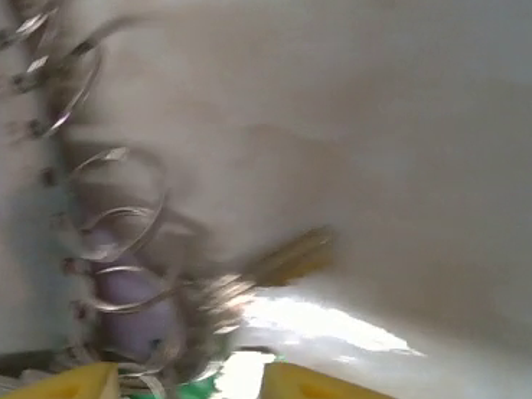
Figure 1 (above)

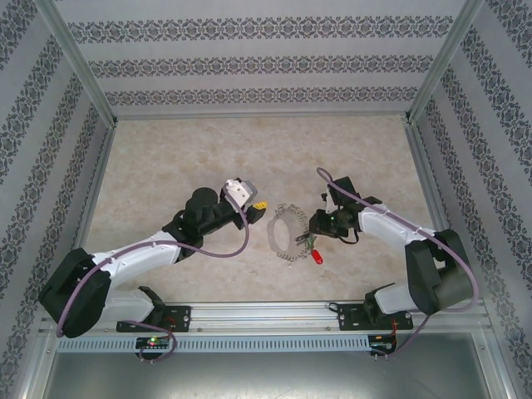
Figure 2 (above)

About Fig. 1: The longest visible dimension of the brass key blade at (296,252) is 20 mm.
